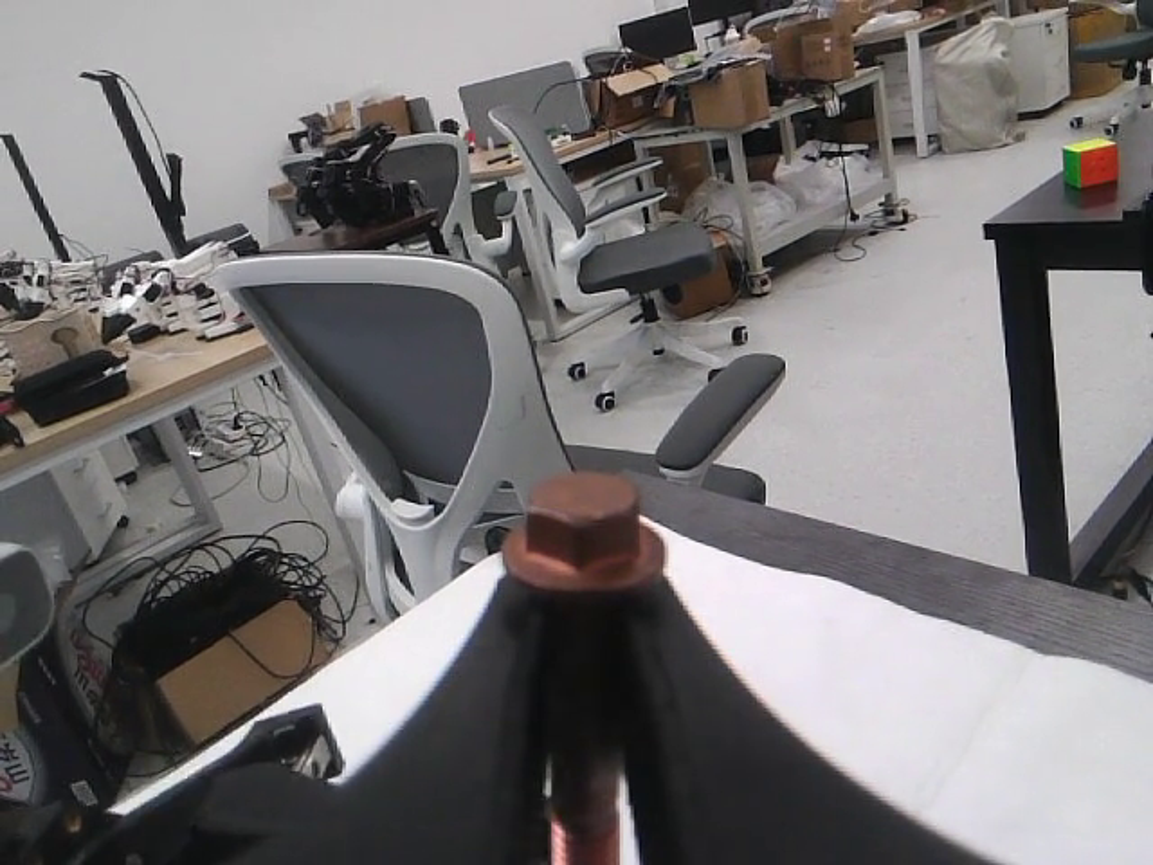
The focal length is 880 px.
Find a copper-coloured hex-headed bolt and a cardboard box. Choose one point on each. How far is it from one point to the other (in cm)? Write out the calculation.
Copper-coloured hex-headed bolt: pixel (582, 539), depth ~ 10.3 cm
Cardboard box: pixel (622, 100), depth ~ 347.8 cm
Difference in the image plane ~ 117.2 cm
Depth difference = 347.8 - 10.3 = 337.5 cm
Distance = sqrt(difference in the image plane**2 + depth difference**2) = sqrt(117.2**2 + 337.5**2) = 357.3 cm
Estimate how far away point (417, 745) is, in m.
0.08
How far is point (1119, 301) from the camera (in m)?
2.58
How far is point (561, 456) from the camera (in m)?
1.06
